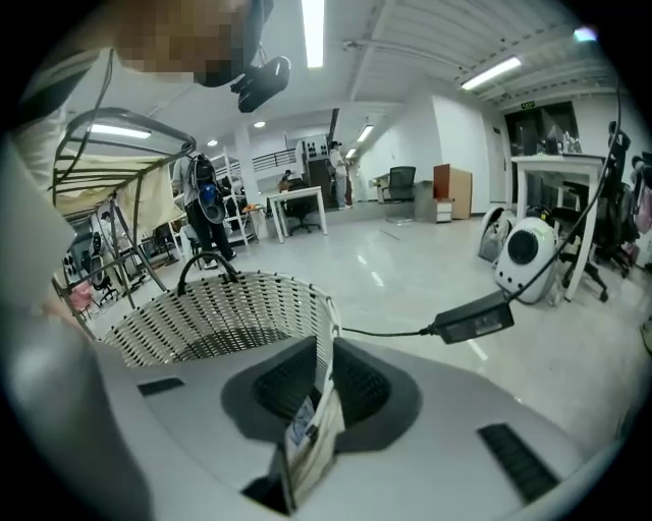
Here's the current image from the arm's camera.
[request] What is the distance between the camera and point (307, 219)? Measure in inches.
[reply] Roughly 127.0 in.
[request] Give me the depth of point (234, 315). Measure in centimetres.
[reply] Roughly 29.4 cm.
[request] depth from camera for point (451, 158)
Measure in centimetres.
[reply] Roughly 203.3 cm.
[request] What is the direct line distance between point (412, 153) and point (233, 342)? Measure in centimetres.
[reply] Roughly 424.8 cm.
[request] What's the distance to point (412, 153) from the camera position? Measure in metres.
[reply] Roughly 2.818 m.
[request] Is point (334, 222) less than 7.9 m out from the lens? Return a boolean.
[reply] True
